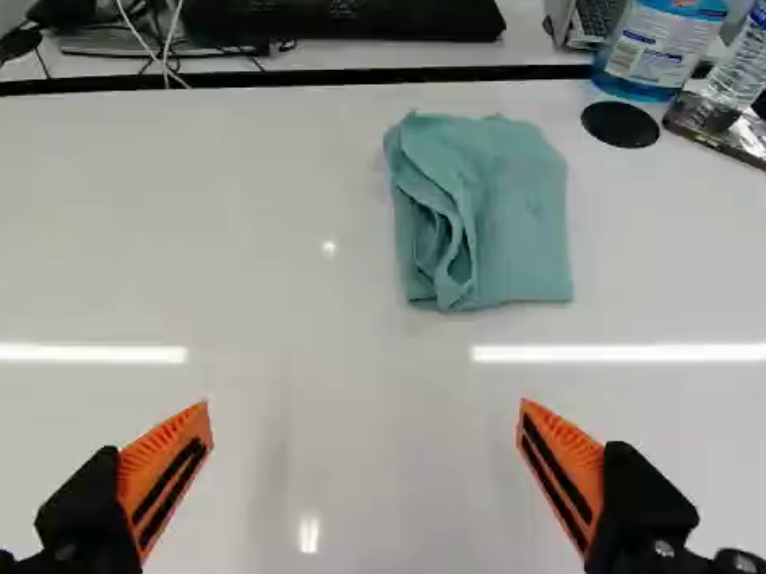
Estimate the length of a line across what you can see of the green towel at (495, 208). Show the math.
Real size ≈ 16.3 cm
Edge pixels: (394, 213), (565, 206)
Size in pixels = sqrt((565 - 394)^2 + (213 - 206)^2) = 171 px
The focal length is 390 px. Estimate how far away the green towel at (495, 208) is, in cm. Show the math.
Distance = focal length * real size / size in pixels = 390 * 16.3 / 171 = 37.2 cm
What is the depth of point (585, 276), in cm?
35.8
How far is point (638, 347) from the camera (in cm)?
32.2
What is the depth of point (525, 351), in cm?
32.1
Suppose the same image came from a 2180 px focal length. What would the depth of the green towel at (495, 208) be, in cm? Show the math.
Distance = focal length * real size / size in pixels = 2180 * 16.3 / 171 = 207.8 cm
